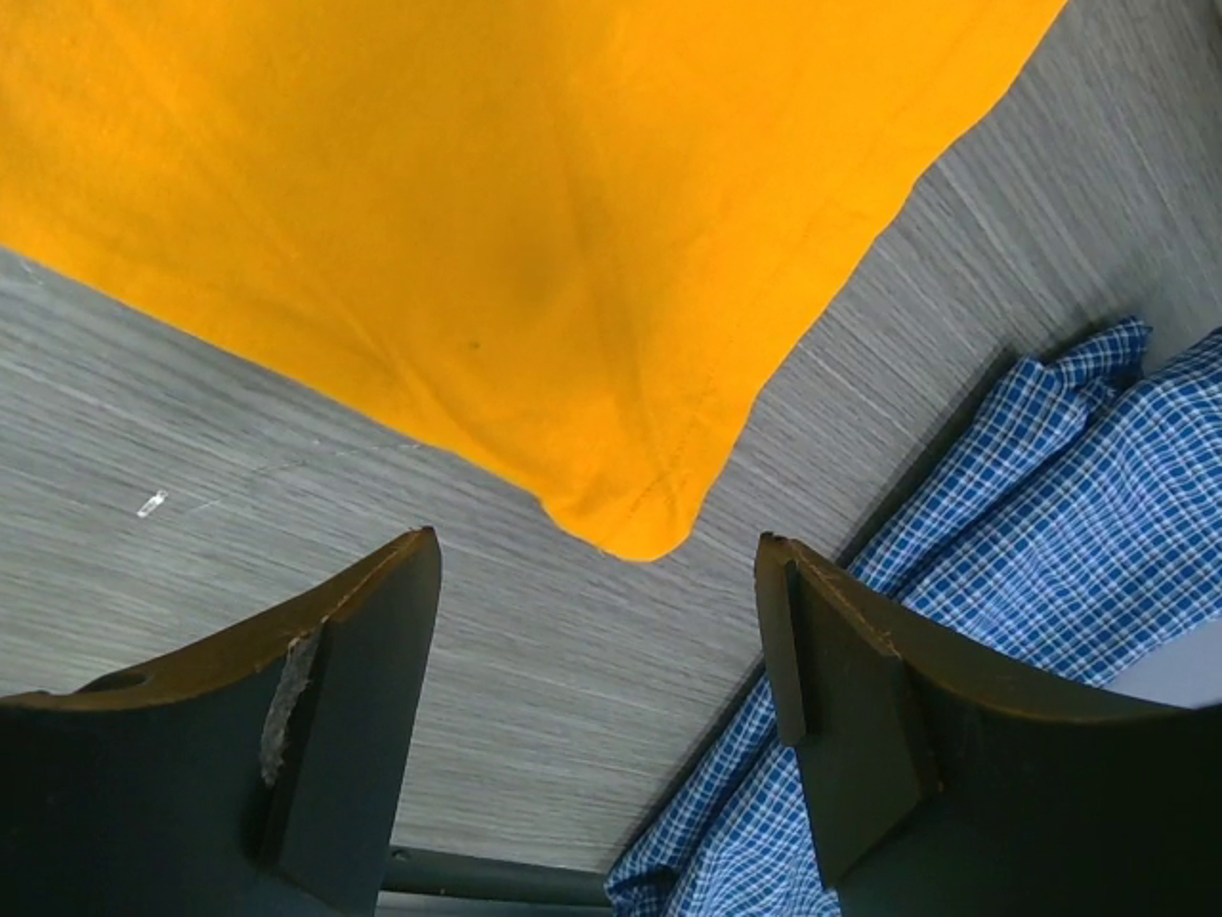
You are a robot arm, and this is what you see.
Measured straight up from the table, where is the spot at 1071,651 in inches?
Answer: ~2.1 in
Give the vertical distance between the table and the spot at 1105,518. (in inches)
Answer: ~1.7 in
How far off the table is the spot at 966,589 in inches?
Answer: ~1.4 in
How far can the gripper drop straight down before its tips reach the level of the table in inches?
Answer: ~2.6 in
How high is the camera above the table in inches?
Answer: ~7.0 in
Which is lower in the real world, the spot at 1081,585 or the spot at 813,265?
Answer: the spot at 813,265
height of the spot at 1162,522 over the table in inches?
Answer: ~1.9 in
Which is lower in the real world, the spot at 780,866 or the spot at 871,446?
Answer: the spot at 871,446
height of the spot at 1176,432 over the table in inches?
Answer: ~1.8 in
